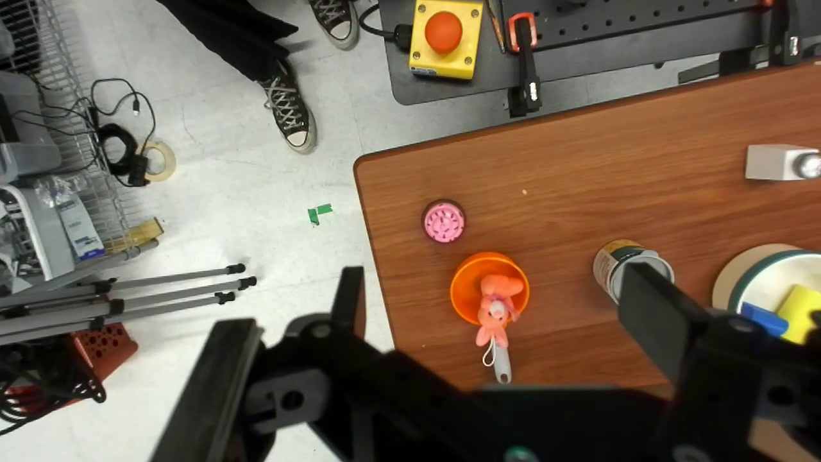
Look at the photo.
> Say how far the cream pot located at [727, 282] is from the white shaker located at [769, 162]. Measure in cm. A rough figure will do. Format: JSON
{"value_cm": 13}
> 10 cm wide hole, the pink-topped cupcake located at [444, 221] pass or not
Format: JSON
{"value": true}
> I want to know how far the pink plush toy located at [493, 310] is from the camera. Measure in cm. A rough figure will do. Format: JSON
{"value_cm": 53}
